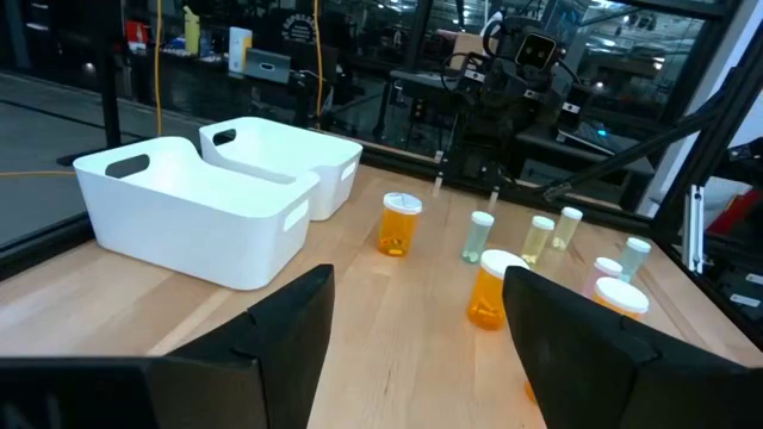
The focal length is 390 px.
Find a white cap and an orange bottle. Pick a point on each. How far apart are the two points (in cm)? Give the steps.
White cap: at (401, 203), depth ~ 44.7 cm
Orange bottle: at (485, 314), depth ~ 37.1 cm
Offset across the image ~ 13.5 cm
Depth offset = 44.7 - 37.1 = 7.6 cm
Straight-line distance = sqrt(offset across the image**2 + depth offset**2) = sqrt(13.5**2 + 7.6**2) = 15.5 cm
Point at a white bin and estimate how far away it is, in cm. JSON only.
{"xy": [208, 221], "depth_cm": 32.5}
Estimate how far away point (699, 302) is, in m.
0.510
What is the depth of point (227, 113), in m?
3.036
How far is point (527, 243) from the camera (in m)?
0.512
